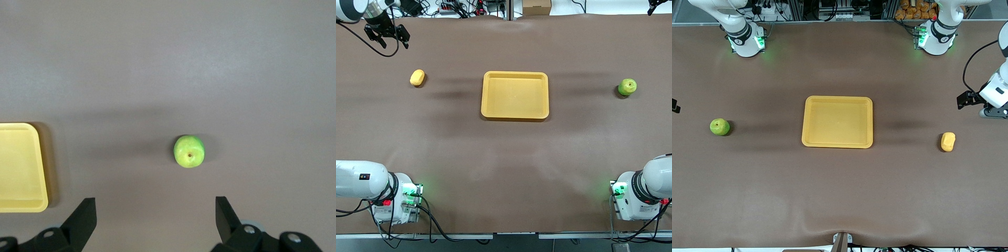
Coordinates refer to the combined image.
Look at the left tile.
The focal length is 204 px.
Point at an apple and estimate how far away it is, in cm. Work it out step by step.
Location: (189, 151)
Endpoints: (189, 134), (189, 168)
Span in pixels = 168 - 134 = 34 px
Real span: about 8.2 cm
Depth = focal length * real span / span in pixels = 204 * 8.2 / 34 = 49.2 cm
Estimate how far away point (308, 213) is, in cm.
58.3
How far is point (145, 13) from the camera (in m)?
0.495
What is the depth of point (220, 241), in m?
0.612
